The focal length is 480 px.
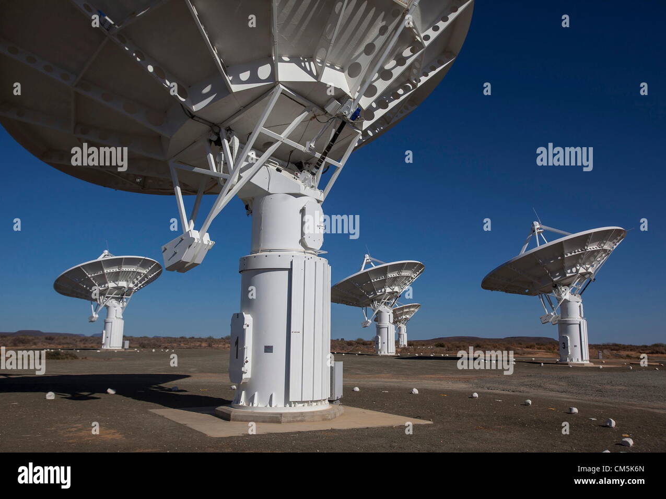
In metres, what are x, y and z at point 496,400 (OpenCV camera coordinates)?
(5.43, 5.02, 15.84)

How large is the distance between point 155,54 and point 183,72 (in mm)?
709

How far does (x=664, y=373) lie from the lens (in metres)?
29.7

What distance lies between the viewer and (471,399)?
16050mm

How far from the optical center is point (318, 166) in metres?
12.7

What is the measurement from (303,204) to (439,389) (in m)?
11.3

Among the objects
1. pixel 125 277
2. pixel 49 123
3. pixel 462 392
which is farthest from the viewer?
pixel 125 277

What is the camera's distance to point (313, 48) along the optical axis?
35.5 ft

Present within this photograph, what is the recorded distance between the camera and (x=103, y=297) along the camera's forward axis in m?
49.4

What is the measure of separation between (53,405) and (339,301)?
1584 inches

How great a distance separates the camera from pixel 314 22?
33.4ft

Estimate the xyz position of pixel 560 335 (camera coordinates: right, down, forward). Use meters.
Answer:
(18.51, 7.03, 38.79)

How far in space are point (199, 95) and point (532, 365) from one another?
34131mm

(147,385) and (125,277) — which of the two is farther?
(125,277)

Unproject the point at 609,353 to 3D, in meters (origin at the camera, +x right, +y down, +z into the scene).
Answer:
(42.83, 16.05, 73.86)

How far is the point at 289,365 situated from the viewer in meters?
10.9

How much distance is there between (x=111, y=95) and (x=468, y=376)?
2308 cm

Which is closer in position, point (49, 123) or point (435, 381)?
point (49, 123)

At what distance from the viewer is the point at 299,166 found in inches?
521

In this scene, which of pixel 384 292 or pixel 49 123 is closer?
pixel 49 123

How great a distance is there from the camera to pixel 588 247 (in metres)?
34.2

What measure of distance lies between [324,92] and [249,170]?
2.58 m
